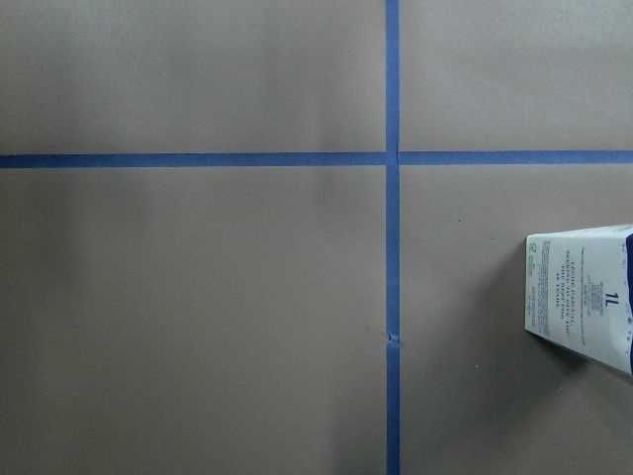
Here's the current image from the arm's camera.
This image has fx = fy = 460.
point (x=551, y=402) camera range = 34.0cm
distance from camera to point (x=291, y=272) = 33.8cm
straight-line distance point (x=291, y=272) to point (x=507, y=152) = 18.1cm
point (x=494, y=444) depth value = 34.0cm
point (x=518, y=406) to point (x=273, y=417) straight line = 18.1cm
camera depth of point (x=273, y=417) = 34.0cm
